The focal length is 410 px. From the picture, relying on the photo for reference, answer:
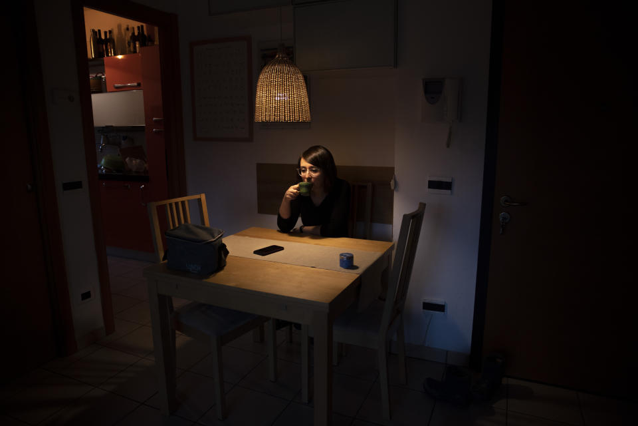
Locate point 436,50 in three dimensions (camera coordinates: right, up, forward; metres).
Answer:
(0.61, 0.84, 2.15)

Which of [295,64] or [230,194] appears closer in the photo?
[295,64]

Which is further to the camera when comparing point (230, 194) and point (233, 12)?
point (230, 194)

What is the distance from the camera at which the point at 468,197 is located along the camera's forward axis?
2.20 m

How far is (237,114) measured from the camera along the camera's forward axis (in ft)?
9.73

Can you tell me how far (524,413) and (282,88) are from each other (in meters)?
1.89

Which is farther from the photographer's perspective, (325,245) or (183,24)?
(183,24)

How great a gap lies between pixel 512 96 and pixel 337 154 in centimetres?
108

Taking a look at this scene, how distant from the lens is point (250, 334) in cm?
265

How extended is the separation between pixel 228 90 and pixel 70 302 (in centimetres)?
170

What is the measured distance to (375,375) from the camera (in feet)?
7.30

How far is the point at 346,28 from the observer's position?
7.52 ft

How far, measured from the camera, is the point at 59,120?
7.50 ft

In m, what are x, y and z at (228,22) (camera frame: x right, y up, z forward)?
(-0.61, 1.28, 2.79)

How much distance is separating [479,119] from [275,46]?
1429 mm

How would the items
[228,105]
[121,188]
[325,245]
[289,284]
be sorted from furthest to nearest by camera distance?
[121,188]
[228,105]
[325,245]
[289,284]

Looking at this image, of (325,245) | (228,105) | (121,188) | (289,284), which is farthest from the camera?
(121,188)

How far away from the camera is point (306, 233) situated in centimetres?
248

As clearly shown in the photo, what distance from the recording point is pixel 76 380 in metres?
2.16

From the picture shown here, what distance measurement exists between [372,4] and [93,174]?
1883 mm

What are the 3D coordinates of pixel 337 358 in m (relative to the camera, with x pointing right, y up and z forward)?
(0.10, -0.81, 2.33)

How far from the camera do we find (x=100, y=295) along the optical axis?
102 inches

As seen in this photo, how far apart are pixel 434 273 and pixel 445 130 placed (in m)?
0.80
